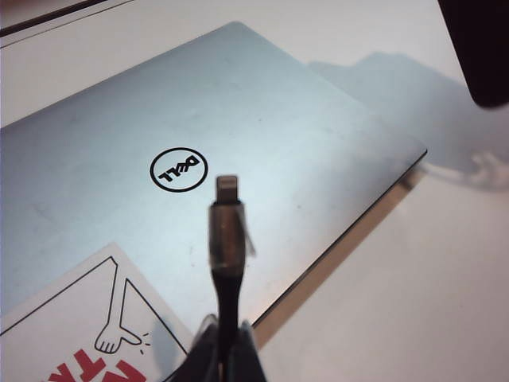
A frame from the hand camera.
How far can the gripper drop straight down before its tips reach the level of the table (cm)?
I'd estimate 12.7 cm.

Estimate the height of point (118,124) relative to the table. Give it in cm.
Its height is 2.0 cm.

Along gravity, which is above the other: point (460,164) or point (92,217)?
Point (92,217) is higher.

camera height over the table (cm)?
The camera is at 22.7 cm.

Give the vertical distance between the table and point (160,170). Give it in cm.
It's 2.0 cm up.

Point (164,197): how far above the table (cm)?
It's 2.0 cm up.

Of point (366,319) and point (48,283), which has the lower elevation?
It's point (366,319).

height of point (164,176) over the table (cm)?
It's 2.0 cm up.

